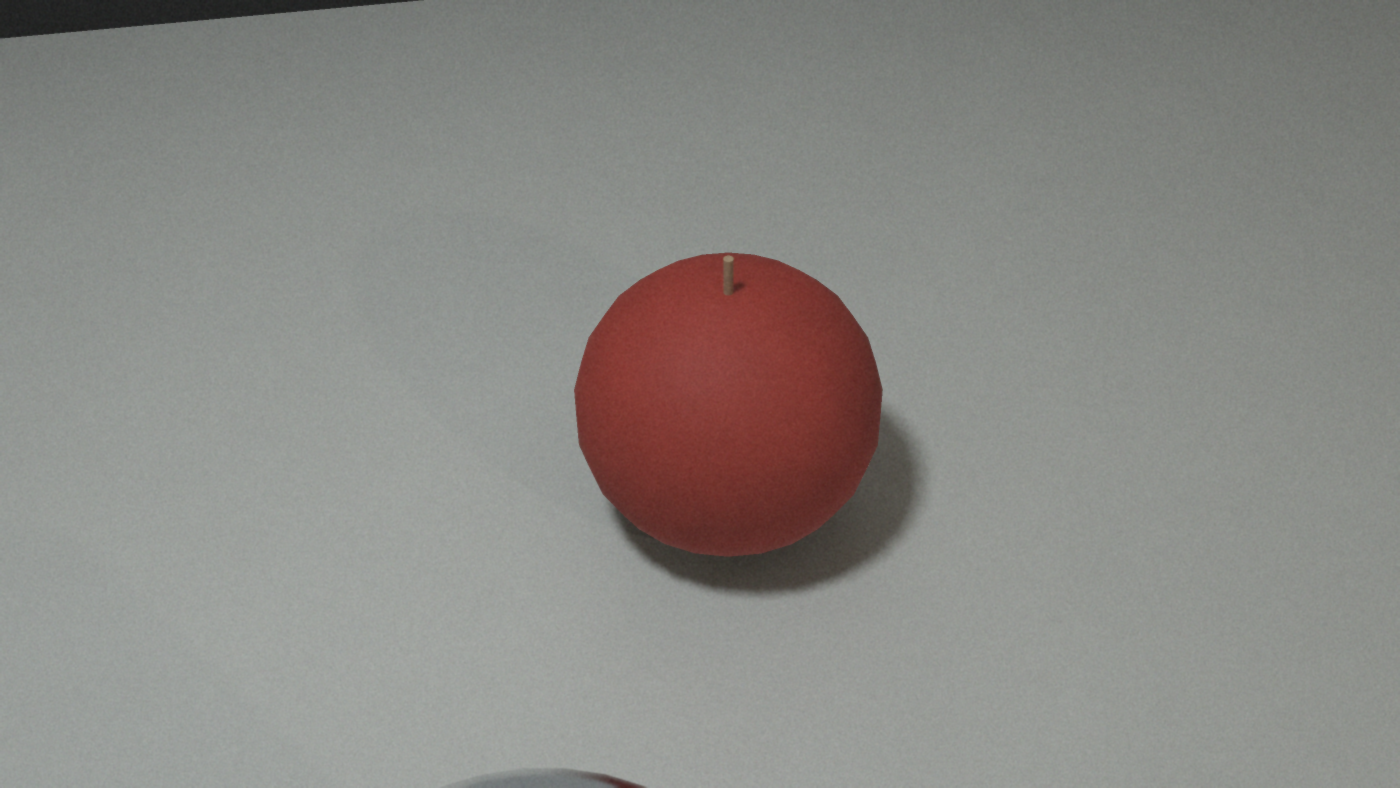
### Depth to the point at <741, 360>, please. A rough figure will do.
I'd say 38 cm.

### What's the straight distance from the point at <647, 419> over to the point at <852, 298>? A rough figure will do.
Estimated: 14 cm.

### Compute the depth of the point at <803, 395> in camera coordinates. A rough figure will do.
About 38 cm from the camera.

### please estimate depth for the point at <261, 376>
A rough figure will do.
Depth: 48 cm.

### Depth reading at the point at <852, 298>? A rough figure will do.
Roughly 50 cm.

### Distance from camera to the point at <647, 419>: does it exceed 70 cm?
no

### What is the distance between the camera and the point at <605, 601>? A rough figure will do.
Looks like 41 cm.

